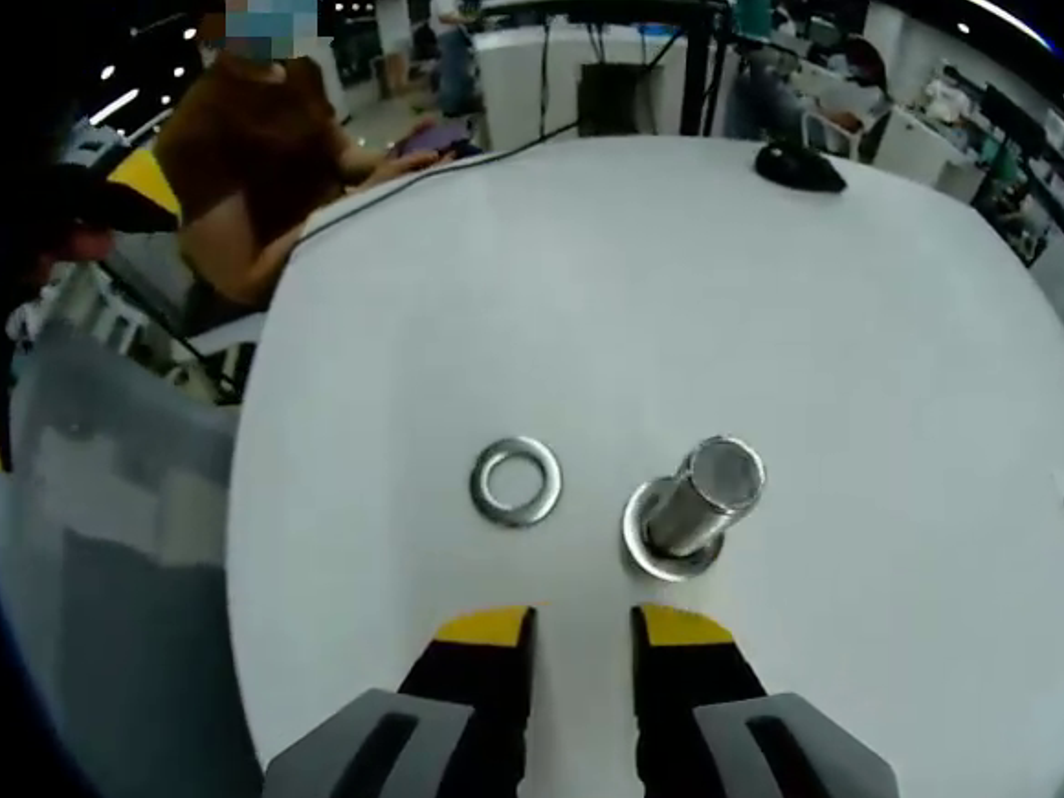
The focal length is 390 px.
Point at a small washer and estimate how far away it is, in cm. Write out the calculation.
Pixel: (516, 446)
Edge pixels: (470, 482), (560, 482)
Apparent size = 560 - 470 = 90 px
Real size: about 3.6 cm
Depth = focal length * real size / apparent size = 390 * 3.6 / 90 = 15.6 cm
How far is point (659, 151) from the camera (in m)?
0.286
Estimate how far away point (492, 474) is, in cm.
15.2
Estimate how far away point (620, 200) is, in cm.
23.9
